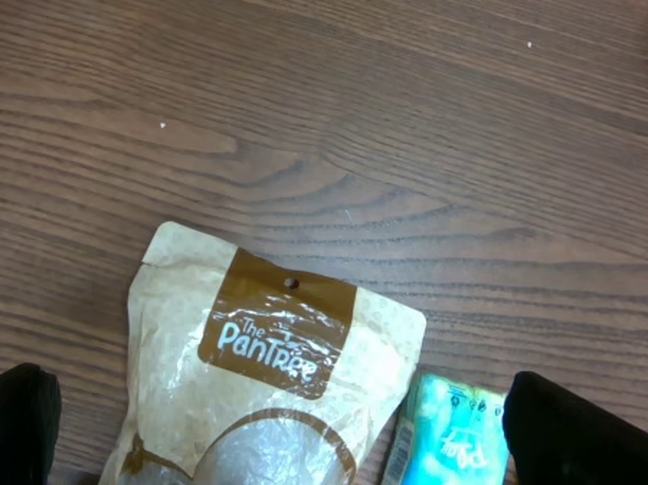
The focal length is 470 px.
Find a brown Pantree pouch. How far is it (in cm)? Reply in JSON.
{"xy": [274, 350], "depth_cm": 23.0}
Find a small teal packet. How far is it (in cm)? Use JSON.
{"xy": [451, 451], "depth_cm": 22.9}
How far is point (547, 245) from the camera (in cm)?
28.1
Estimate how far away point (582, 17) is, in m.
0.310
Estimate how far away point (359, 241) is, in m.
0.270
